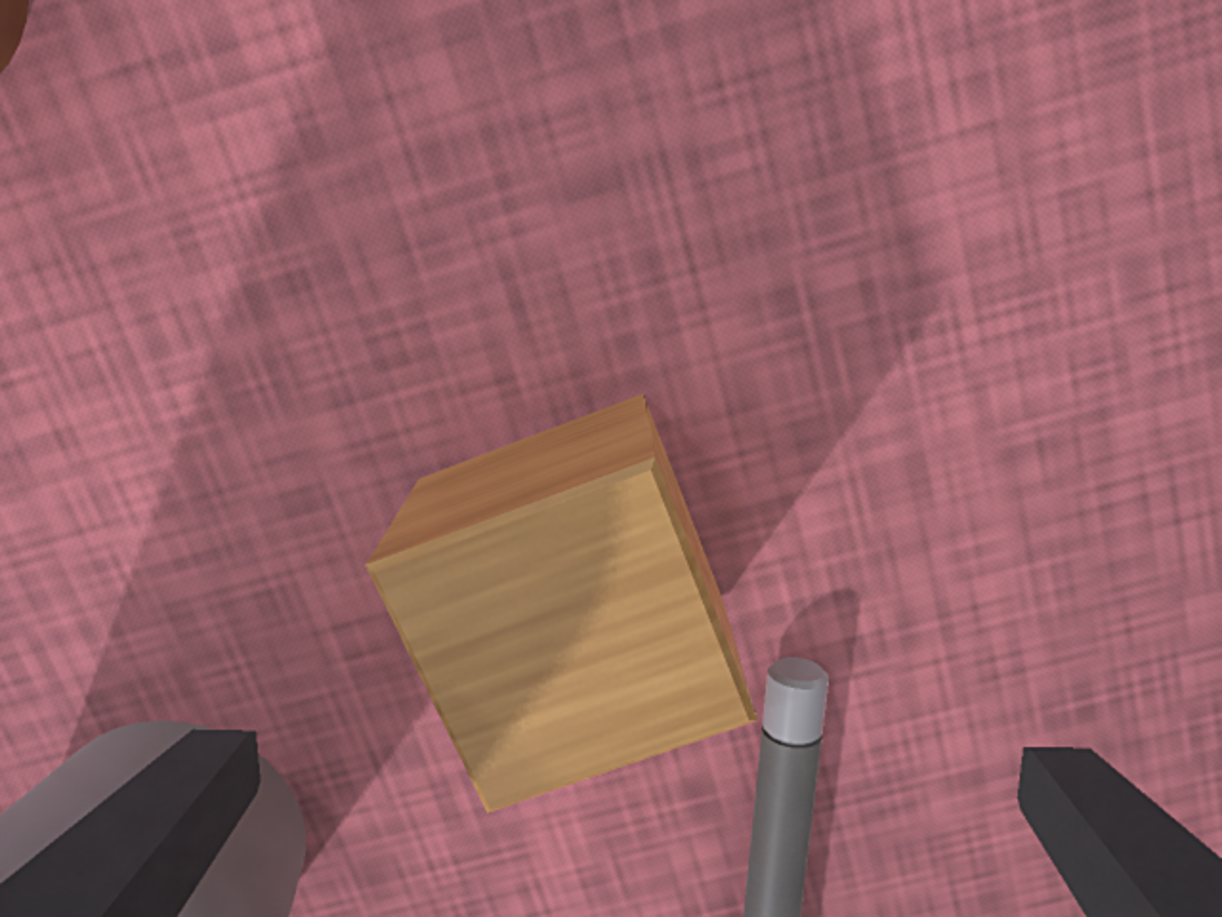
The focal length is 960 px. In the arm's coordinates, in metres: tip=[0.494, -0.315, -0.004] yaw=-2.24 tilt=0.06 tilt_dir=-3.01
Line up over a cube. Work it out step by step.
Cube: at (562, 606)
Spot straight below the gripper: (625, 605)
Offset right in the picture ≈ -0.009 m
Offset up in the picture ≈ 0.000 m
Picture right, in the arm's axes = (cos(yaw), sin(yaw)) = (cos(-2.24), sin(-2.24)) = (-0.620, -0.784)
Picture up, in the arm's axes = (-sin(yaw), cos(yaw)) = (0.784, -0.620)
Move = offset right * picture right + offset up * picture up = -0.009 * (-0.620, -0.784) + 0.000 * (0.784, -0.620) = (0.006, 0.007) m
Goal = tip + move = (0.494, -0.315) + (0.006, 0.007) = (0.500, -0.308) m
Distance to move = sqrt(0.006^2 + 0.007^2) = 0.009 m
Lined up to begin with (within 0.02 m)? 0.009 < 0.02, so yes
